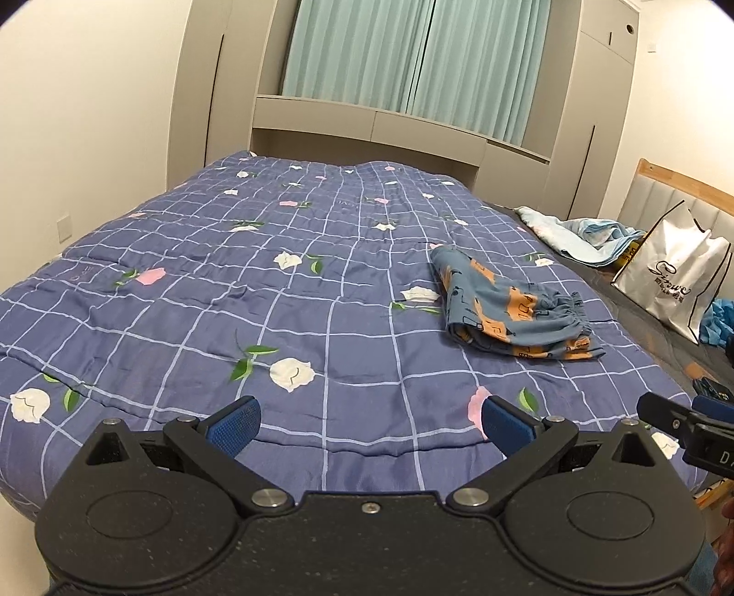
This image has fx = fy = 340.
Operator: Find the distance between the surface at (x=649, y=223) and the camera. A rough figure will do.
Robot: It's 51 in away.
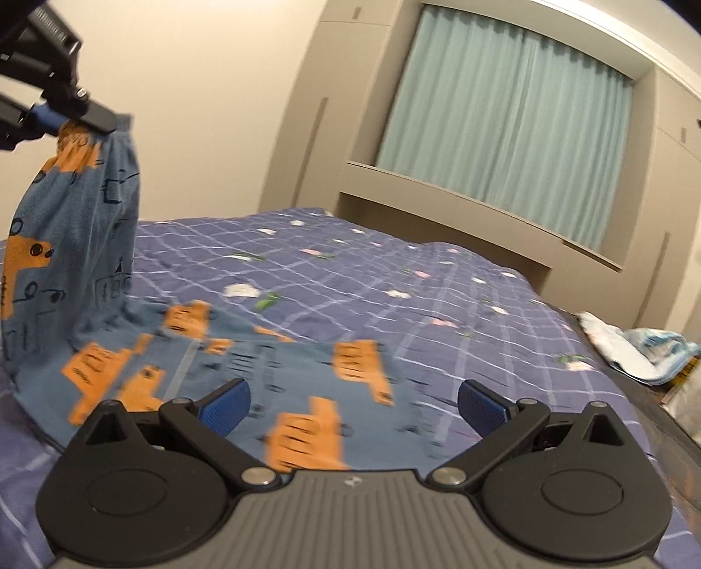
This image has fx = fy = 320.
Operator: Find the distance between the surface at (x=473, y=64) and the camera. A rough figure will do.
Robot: It's 71 in away.
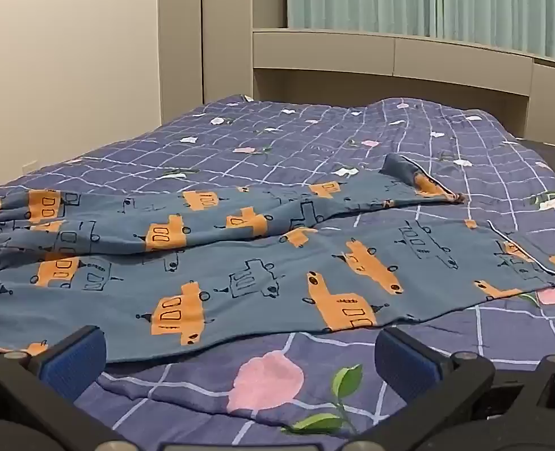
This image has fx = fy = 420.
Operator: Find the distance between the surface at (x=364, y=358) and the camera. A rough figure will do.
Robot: It's 10 in away.
